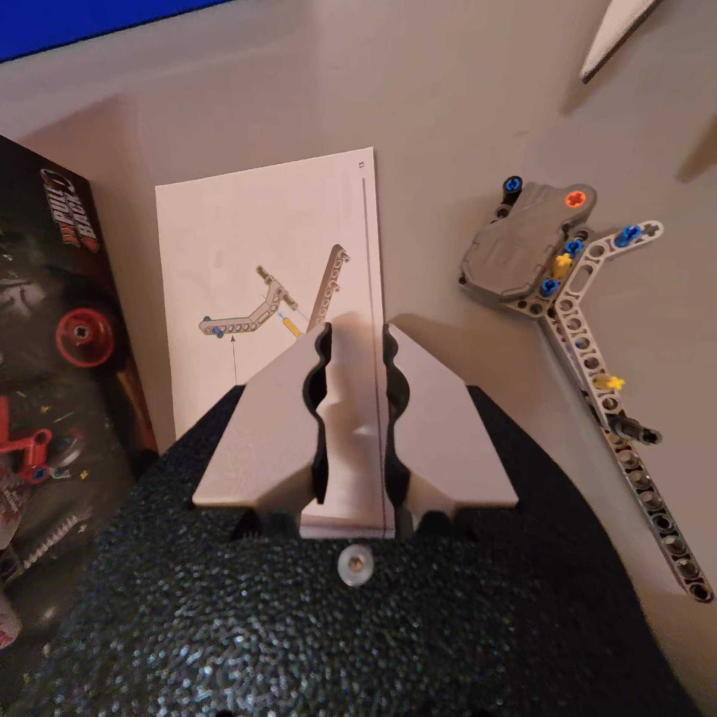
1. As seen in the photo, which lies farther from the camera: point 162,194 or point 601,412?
Point 162,194 is the more distant one.
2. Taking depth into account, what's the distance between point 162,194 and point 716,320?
roughly 28.6 cm
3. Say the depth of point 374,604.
I'd say 4.5 cm.
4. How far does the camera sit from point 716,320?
It's about 13.4 cm away.
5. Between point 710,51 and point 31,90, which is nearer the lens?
Point 710,51 is the nearer one.
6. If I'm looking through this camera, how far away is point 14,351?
About 12.8 cm.
